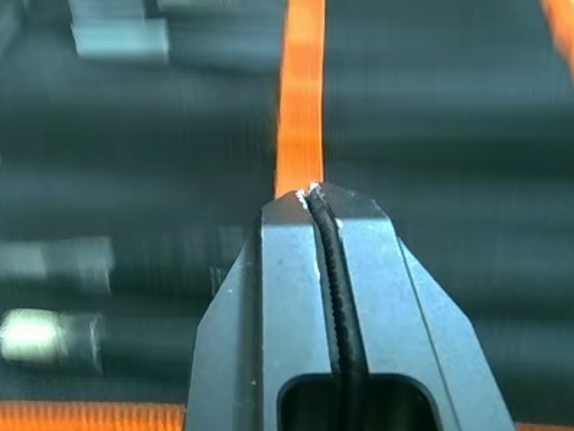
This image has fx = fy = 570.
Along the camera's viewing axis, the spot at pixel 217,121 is 13 centimetres out.
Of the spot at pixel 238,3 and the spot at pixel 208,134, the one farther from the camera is the spot at pixel 238,3.
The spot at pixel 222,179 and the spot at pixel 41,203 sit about 4 centimetres from each other.
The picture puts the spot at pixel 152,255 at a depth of 11 centimetres.
